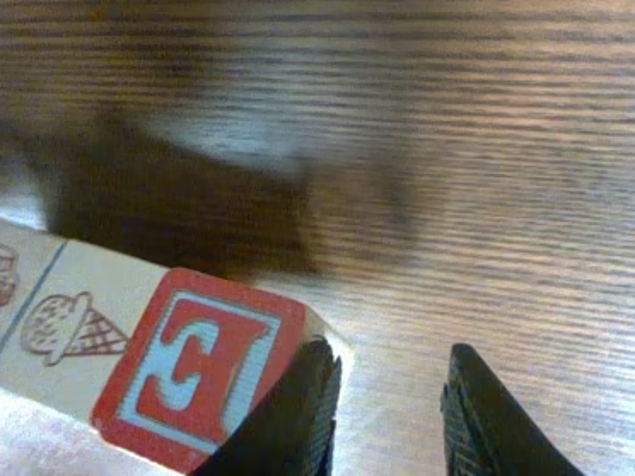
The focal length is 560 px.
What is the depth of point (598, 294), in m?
0.102
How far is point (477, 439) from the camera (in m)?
0.066
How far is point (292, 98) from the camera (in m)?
0.100
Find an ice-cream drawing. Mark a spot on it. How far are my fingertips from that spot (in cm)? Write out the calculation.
Where the fingertips would meet: pixel (384, 370), depth ≈ 9.5 cm
Ice-cream drawing: pixel (67, 330), depth ≈ 10.4 cm
Forward = object depth − fingertip depth = 10.4 − 9.5 = 0.9 cm
Right of the fingertips ≈ -6.0 cm
Down from the fingertips ≈ -0.4 cm
Distance = √(forward² + right² + down²) = √(0.9² + (-6.0)² + (-0.4)²) = 6.1 cm
